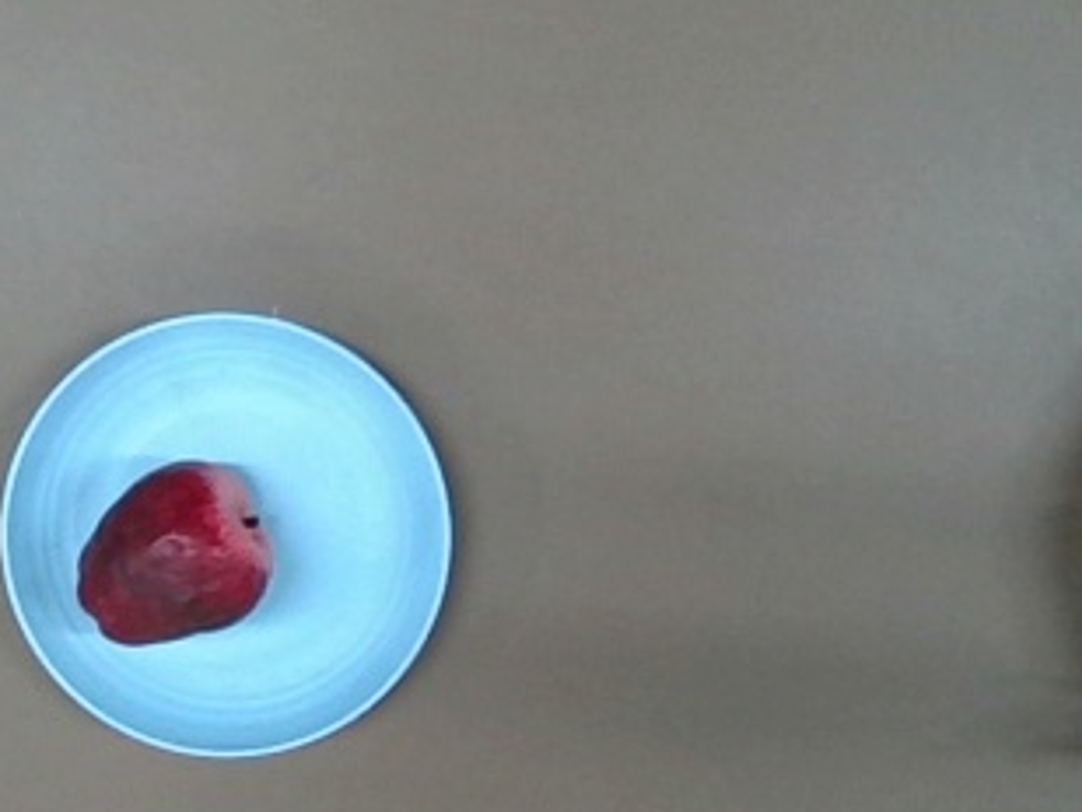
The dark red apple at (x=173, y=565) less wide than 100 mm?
yes
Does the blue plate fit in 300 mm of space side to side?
yes
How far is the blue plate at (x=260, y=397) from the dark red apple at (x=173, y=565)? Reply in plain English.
The blue plate at (x=260, y=397) and the dark red apple at (x=173, y=565) sit about 93 mm from each other.
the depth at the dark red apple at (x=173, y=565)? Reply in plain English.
Looking through the camera, the dark red apple at (x=173, y=565) is about 559 mm away.
